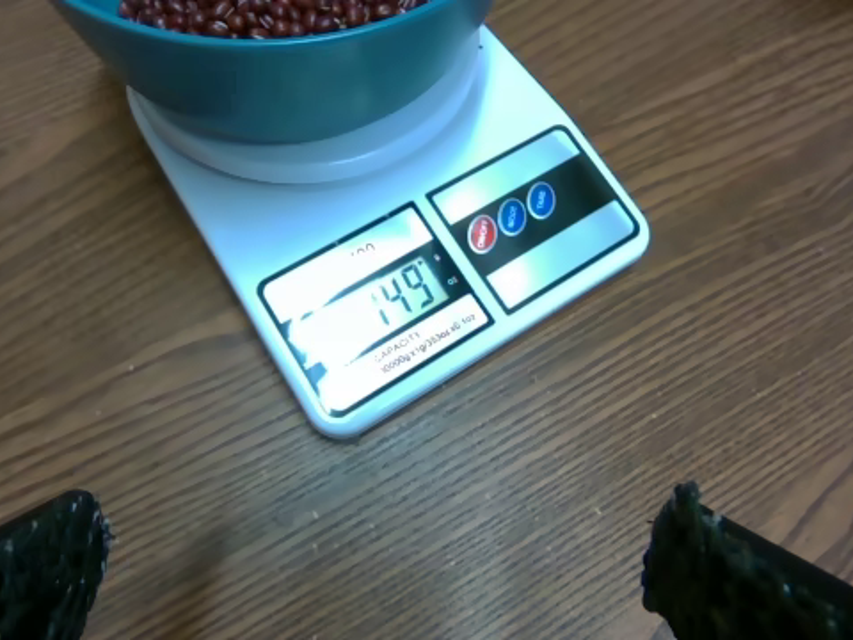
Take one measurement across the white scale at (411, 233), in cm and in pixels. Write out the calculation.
Physical size ≈ 14.9 cm
Opposite edges: (226, 273), (540, 87)
Size in the image = √((540 - 226)² + (273 - 87)²) = 365 px
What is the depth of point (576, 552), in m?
0.20
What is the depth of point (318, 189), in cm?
21.8
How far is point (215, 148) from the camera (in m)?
0.21
